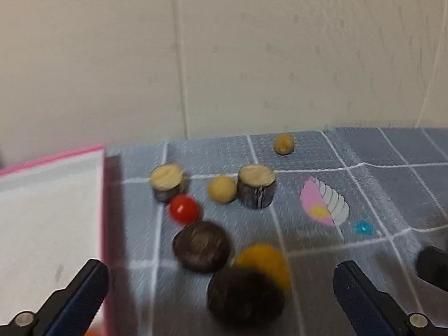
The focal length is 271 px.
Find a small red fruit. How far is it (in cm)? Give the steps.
Position in the image: (184, 209)
Edges: (178, 222), (190, 197)
Span in the image = √((190 − 178)² + (222 − 197)²) = 28 px
Physical span ≈ 2.4 cm
Distance from the camera = focal length × physical span / span in the image = 271 × 2.4 / 28 = 23.2 cm
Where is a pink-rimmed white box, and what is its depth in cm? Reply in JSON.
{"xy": [38, 210], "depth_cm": 24.9}
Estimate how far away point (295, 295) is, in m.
0.18
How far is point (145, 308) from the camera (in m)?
0.18
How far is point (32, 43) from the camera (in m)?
0.23
